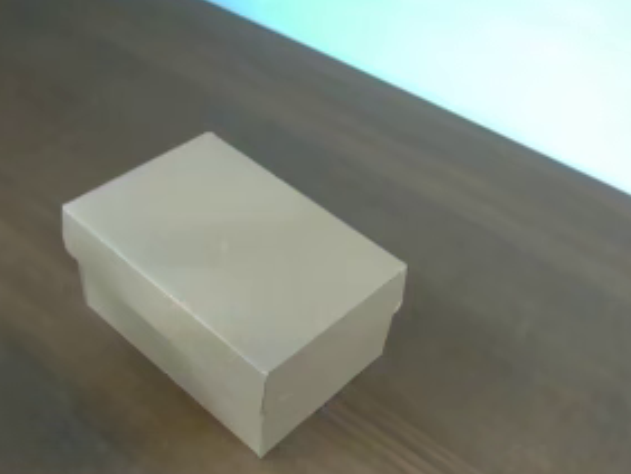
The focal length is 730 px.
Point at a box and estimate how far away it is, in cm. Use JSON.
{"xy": [238, 282], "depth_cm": 46.4}
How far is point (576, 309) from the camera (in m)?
0.625
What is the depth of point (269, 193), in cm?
52.2
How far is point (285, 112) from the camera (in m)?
0.769
